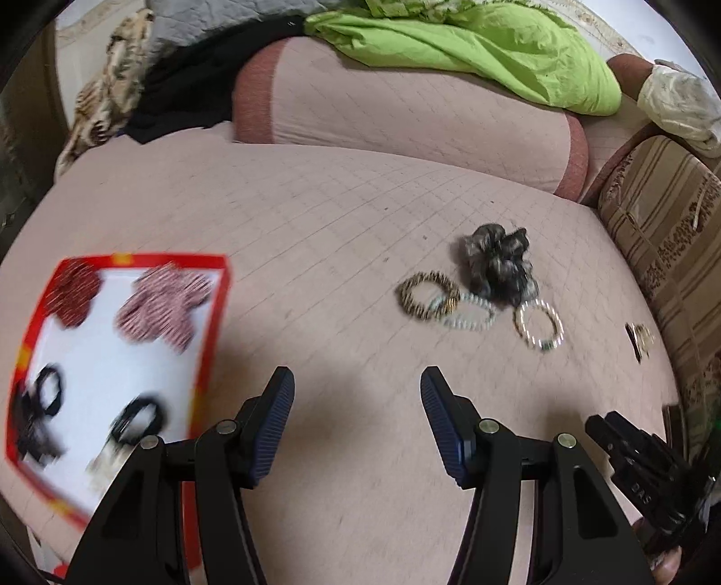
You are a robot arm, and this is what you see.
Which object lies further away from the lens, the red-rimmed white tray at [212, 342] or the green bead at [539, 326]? the green bead
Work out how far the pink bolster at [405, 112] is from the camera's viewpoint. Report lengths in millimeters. 406 millimeters
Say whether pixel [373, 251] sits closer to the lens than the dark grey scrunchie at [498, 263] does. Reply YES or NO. NO
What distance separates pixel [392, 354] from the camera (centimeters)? 23.0 centimeters
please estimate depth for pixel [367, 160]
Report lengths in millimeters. 414 millimeters
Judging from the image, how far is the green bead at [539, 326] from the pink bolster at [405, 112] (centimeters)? 40.9 centimeters
